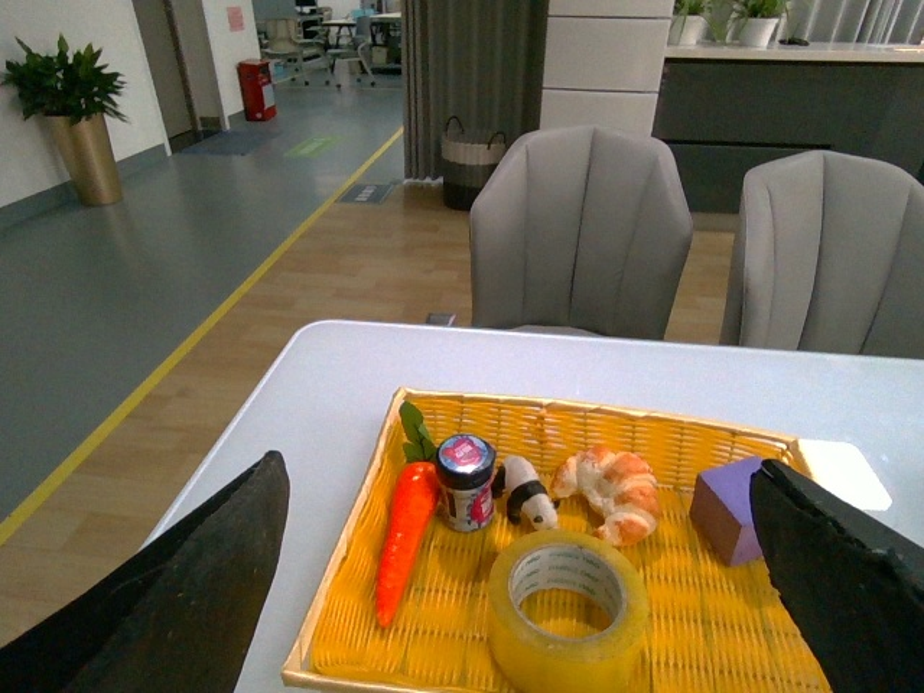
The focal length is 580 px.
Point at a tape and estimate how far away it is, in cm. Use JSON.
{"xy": [559, 559], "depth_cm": 43.7}
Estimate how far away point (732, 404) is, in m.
0.691
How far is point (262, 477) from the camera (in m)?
0.091
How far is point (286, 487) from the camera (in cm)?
10.2
